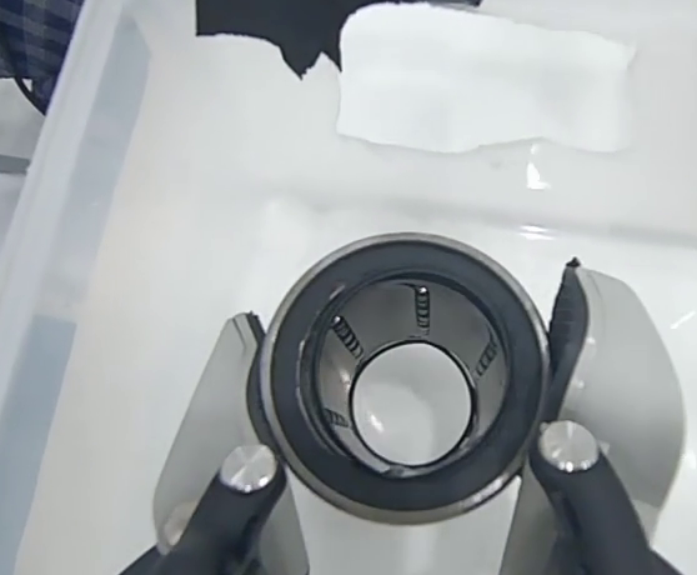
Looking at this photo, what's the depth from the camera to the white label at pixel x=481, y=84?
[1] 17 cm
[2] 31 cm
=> 1
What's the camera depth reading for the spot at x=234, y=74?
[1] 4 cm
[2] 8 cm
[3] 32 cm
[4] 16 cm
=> 4
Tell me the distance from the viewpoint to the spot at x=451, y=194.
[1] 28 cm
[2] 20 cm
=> 2
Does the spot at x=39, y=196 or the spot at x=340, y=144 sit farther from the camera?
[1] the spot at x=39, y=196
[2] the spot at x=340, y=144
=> 2
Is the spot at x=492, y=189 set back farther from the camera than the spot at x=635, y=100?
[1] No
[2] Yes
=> 2
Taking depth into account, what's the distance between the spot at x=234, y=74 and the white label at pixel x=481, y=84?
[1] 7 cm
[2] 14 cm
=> 1
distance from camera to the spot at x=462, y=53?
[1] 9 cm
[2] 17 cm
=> 2
